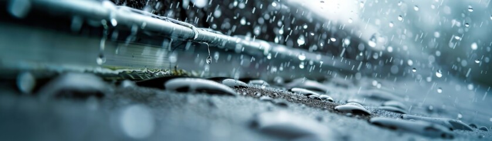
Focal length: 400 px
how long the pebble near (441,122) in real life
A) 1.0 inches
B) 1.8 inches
B
